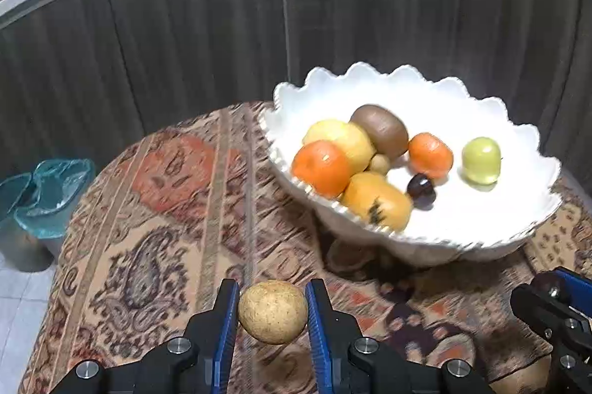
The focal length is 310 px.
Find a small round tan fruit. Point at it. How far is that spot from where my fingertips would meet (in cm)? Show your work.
Where the fingertips would meet: at (271, 290), depth ≈ 13.1 cm
Small round tan fruit: at (273, 311), depth ≈ 10.6 cm
Forward = object depth − fingertip depth = 10.6 − 13.1 = -2.5 cm
Right of the fingertips ≈ 0.1 cm
Down from the fingertips ≈ 0.2 cm
Total distance = √(forward² + right² + down²) = √((-2.5)² + 0.1² + 0.2²) = 2.5 cm
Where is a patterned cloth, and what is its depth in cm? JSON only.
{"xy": [175, 230], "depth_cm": 25.8}
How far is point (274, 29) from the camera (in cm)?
62.8
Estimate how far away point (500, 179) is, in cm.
25.6
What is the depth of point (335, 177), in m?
0.221
